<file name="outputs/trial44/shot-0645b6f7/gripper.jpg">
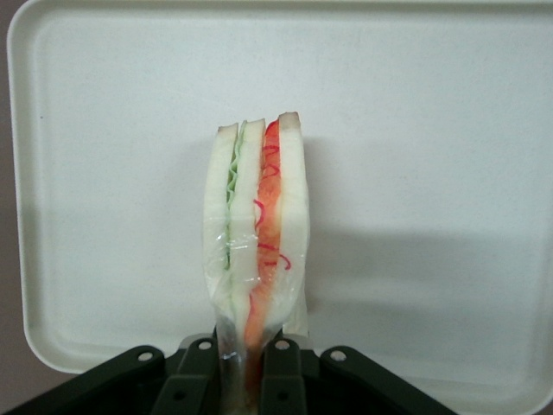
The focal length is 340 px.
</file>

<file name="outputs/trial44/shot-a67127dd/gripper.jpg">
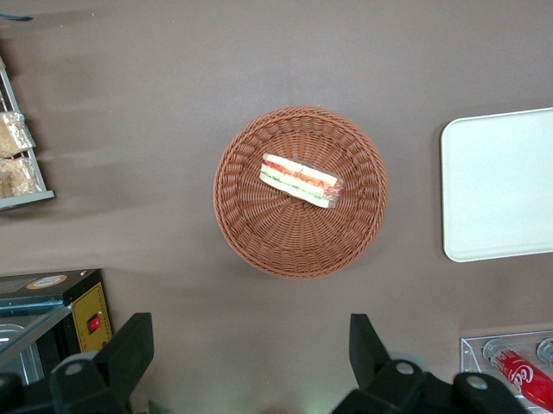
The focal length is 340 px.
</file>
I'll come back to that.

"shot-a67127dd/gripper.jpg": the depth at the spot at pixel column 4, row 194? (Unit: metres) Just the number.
0.578
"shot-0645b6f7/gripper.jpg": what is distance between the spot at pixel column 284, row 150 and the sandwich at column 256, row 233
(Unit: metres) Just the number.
0.040
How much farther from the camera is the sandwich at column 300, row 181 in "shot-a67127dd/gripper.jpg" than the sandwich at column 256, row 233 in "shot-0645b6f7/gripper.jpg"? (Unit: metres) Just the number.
0.389
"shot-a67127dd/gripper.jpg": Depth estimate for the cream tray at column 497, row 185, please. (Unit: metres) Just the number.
0.610
